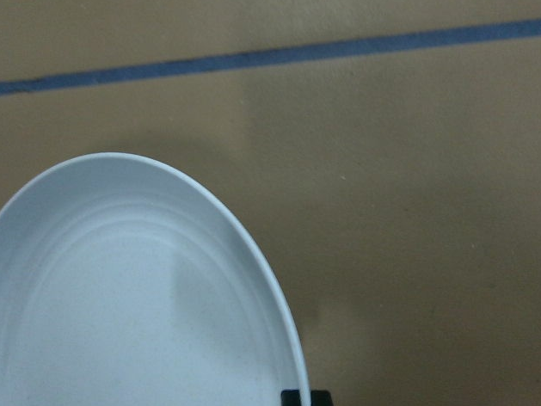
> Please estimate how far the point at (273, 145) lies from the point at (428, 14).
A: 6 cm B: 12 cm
B
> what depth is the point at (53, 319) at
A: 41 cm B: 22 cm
B
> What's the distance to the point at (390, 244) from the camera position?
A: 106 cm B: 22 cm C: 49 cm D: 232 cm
B
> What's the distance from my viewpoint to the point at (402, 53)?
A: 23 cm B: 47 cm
A
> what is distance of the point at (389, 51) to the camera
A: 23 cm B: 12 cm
A
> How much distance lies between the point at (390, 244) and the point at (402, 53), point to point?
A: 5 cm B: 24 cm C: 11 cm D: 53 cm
C
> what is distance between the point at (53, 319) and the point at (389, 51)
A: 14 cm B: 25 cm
B
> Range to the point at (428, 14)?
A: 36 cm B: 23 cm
B
